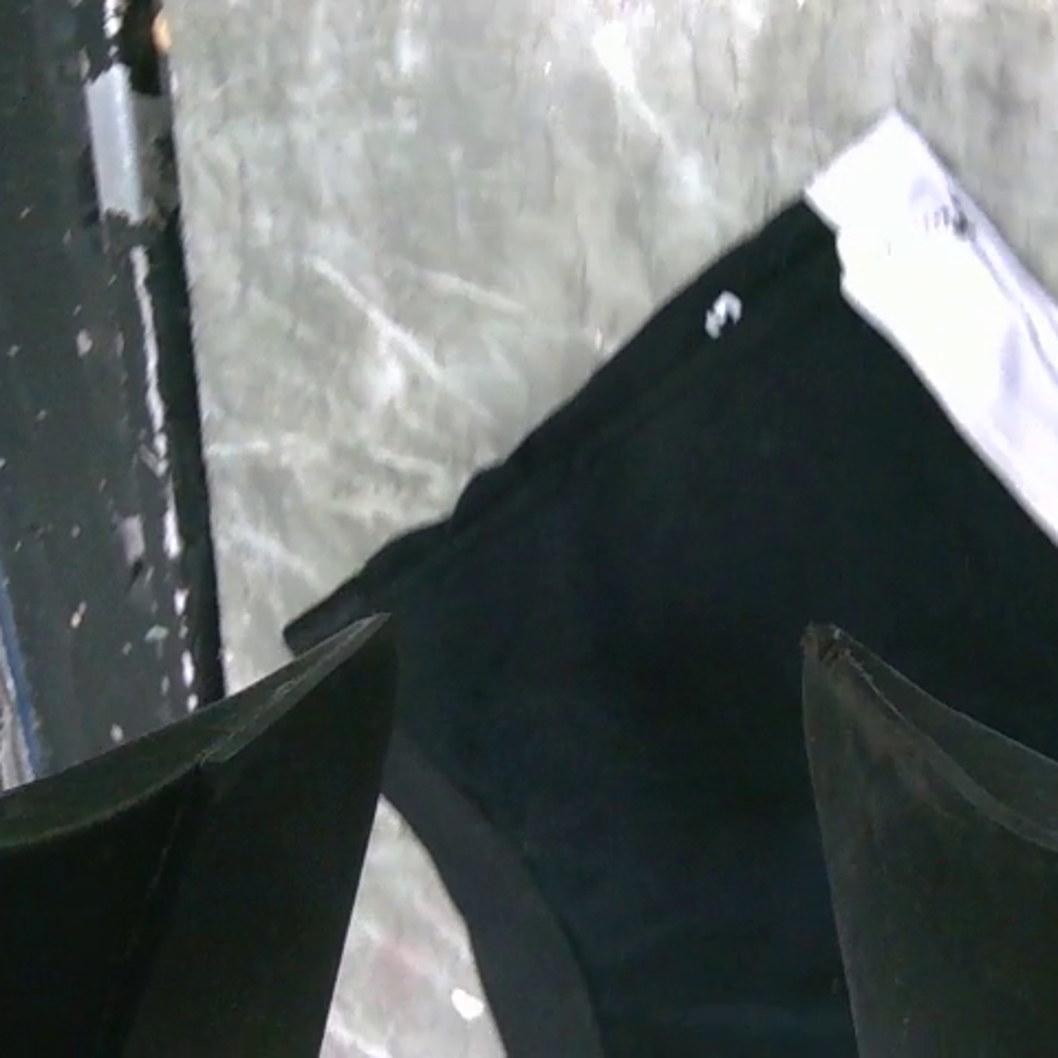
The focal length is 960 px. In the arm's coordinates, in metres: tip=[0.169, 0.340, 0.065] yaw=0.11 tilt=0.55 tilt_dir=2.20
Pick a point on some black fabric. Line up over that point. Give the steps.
Black fabric: pixel (752, 494)
Where the gripper would land: (677, 519)
Offset right in the image ≈ 0.016 m
Offset up in the image ≈ 0.007 m
Image right, in the arm's axes = (cos(yaw), sin(yaw)) = (cos(0.11), sin(0.11)) = (0.994, 0.110)
Image up, in the arm's axes = (-sin(yaw), cos(yaw)) = (-0.110, 0.994)
Move = offset right · image right + offset up · image up = 0.016 · (0.994, 0.110) + 0.007 · (-0.110, 0.994) = (0.015, 0.009) m
Goal = tip + move = (0.169, 0.340) + (0.015, 0.009) = (0.184, 0.349) m
Length of the move = √(0.015² + 0.009²) = 0.017 m
Already lined up (within 0.02 m)? 0.017 < 0.02, so yes
